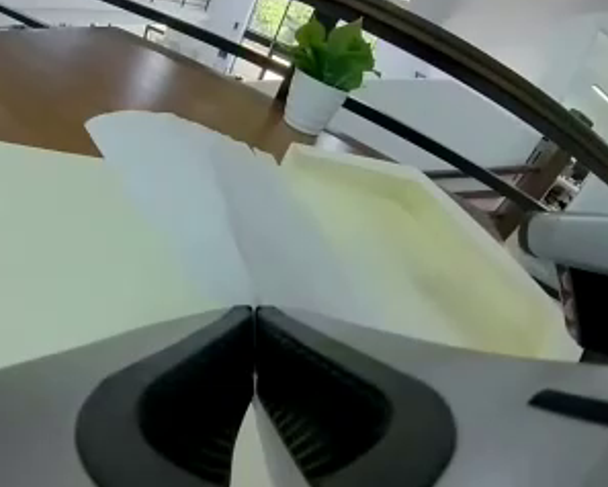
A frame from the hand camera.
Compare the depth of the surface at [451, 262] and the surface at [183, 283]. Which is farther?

surface at [451, 262]

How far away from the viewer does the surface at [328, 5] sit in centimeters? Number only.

52

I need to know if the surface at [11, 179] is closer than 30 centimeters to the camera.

yes

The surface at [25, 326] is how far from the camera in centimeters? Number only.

13

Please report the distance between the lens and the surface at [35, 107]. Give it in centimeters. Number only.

23

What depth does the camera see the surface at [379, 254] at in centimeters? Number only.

33

